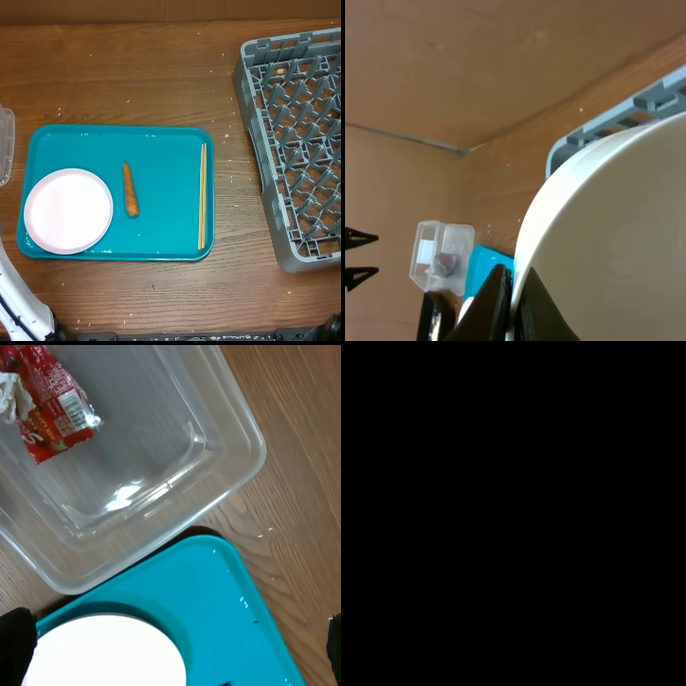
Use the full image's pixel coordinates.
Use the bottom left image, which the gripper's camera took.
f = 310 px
**Question:** To line the tool tip up with the red wrapper at <46, 402>, do you move up or down in the image?
**Answer:** Up.

**Question:** How far should I advance the hand so its fingertips are level with the red wrapper at <46, 402>?
**Answer:** About 0.199 metres.

**Question:** The red wrapper at <46, 402> — left of the gripper or not? (Y/N)
**Answer:** Y.

